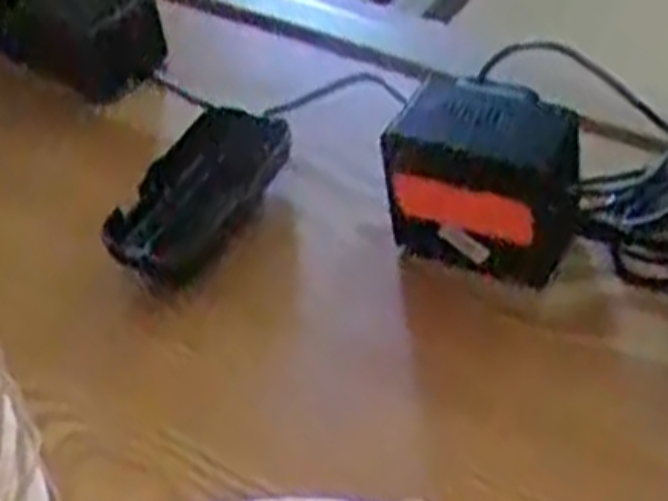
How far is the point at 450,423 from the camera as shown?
1.615ft

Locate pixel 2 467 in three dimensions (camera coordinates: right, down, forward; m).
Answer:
(-0.116, 0.076, 0.429)

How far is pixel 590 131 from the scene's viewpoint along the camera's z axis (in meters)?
0.65

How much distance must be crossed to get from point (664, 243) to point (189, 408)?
0.22 metres

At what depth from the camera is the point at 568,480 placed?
18.53 inches

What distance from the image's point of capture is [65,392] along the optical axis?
53.0 cm

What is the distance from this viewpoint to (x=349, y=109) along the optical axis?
62.1cm

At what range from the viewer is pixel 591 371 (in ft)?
1.66

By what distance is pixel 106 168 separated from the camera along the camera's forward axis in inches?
24.42

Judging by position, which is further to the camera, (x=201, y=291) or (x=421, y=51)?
(x=421, y=51)

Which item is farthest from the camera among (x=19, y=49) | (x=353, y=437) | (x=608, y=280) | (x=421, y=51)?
(x=421, y=51)

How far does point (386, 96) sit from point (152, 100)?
14.3 cm

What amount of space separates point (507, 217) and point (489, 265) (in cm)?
2.8

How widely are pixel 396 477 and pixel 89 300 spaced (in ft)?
0.56

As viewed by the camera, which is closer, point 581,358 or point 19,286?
point 581,358

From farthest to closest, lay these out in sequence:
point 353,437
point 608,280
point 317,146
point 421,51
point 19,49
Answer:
point 421,51
point 19,49
point 317,146
point 608,280
point 353,437

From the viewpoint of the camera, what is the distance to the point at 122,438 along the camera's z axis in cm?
51.1

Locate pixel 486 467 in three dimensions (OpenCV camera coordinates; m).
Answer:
(0.061, 0.087, 0.481)

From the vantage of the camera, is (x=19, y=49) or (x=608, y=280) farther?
(x=19, y=49)

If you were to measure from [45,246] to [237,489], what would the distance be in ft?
0.56

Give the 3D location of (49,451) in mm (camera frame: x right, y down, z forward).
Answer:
(-117, 83, 506)

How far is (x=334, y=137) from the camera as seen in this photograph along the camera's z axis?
0.63 metres

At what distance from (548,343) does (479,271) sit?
51 mm
